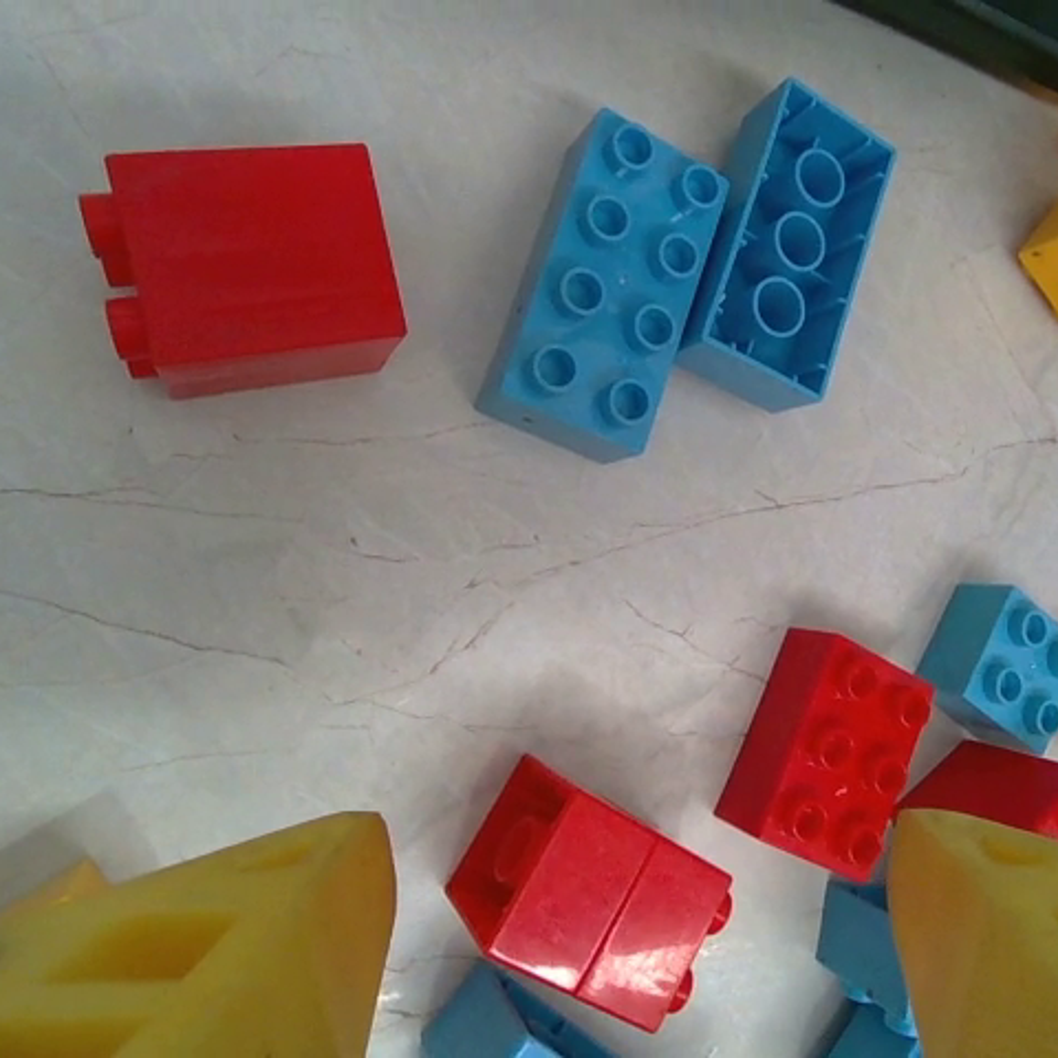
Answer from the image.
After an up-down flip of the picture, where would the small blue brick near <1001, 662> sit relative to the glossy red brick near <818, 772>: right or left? Right
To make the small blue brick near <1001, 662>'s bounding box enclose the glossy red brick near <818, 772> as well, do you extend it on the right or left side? Left
